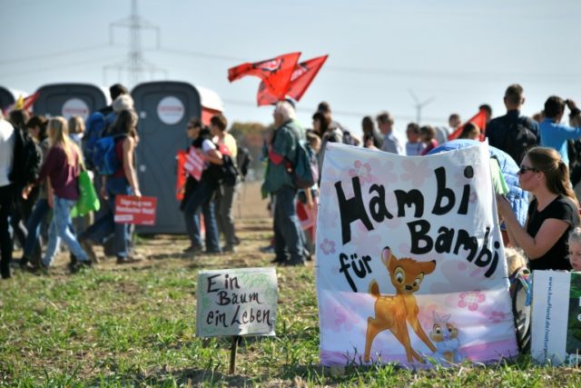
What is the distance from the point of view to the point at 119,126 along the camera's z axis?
76.7 feet

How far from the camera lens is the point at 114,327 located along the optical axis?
49.8 feet

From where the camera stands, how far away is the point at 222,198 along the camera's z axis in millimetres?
28797

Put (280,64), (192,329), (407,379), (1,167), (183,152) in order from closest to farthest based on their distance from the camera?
(407,379) < (192,329) < (1,167) < (280,64) < (183,152)

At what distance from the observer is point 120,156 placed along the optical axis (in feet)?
76.4

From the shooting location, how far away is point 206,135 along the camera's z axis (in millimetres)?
26266

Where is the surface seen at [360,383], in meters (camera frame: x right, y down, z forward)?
(0.39, 1.05, 10.62)

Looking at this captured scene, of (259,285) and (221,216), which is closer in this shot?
(259,285)

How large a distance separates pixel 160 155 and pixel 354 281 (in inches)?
896

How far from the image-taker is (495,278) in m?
11.8

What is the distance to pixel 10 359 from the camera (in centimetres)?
1337

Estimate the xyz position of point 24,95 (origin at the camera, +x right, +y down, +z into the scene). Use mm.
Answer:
(-5395, -1992, 38781)

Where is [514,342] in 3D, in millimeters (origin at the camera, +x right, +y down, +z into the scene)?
(1378, 912, 11758)

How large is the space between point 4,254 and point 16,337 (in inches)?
264

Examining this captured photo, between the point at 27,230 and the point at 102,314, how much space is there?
691 centimetres

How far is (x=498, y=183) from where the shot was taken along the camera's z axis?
519 inches

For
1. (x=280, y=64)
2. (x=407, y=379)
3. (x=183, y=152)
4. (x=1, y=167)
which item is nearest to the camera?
(x=407, y=379)

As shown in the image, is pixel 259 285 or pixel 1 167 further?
pixel 1 167

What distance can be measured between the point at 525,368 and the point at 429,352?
1.95 ft

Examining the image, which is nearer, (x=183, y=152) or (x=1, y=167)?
(x=1, y=167)

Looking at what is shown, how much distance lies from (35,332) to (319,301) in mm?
4370

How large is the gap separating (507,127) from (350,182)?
7.58 meters

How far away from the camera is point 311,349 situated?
1299 cm
